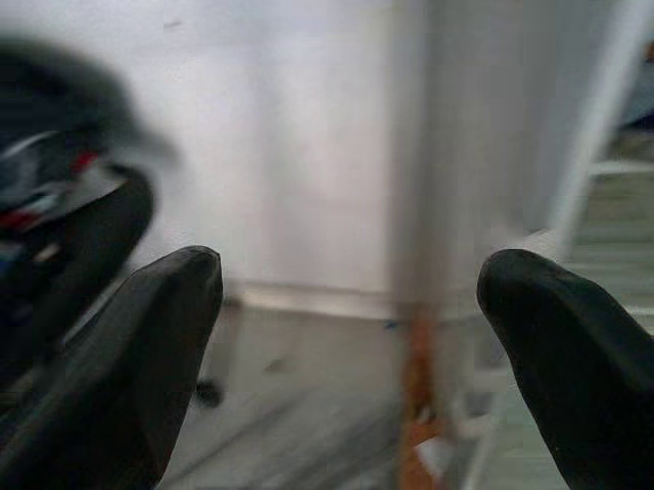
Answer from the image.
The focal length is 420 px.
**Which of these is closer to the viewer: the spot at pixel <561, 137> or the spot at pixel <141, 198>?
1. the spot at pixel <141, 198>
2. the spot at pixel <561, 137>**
2

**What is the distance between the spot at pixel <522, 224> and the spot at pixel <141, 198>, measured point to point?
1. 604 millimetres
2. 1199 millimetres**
1

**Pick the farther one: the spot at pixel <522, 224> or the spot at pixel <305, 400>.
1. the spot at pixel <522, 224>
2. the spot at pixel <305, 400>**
2

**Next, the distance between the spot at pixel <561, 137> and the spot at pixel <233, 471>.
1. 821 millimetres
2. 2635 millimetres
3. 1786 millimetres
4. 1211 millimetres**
1

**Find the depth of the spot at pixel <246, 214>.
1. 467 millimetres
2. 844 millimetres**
2

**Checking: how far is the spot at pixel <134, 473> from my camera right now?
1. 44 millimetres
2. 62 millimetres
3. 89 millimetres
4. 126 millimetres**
2

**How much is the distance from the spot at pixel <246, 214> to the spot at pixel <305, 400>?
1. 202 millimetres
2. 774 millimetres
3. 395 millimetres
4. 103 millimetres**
3

